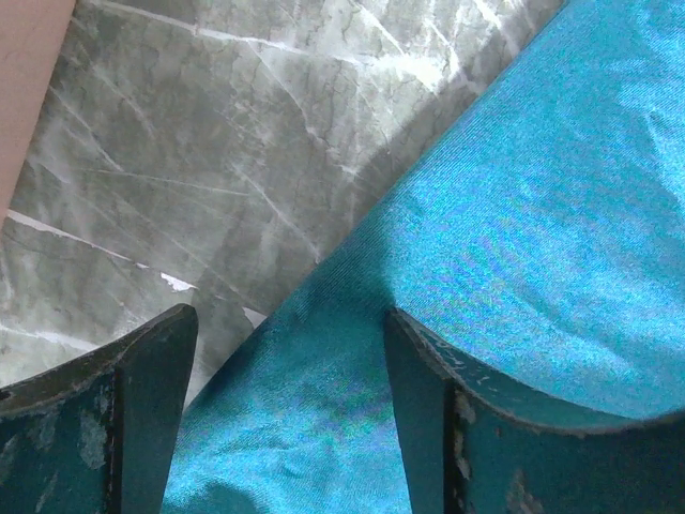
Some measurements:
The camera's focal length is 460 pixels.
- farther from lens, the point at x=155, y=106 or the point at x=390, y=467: the point at x=390, y=467
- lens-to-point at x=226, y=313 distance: 15.2 cm
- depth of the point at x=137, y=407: 9.5 cm
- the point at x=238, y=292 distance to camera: 15.0 cm
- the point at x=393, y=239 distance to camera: 14.8 cm
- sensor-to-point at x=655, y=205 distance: 15.2 cm
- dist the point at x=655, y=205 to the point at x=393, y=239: 8.3 cm
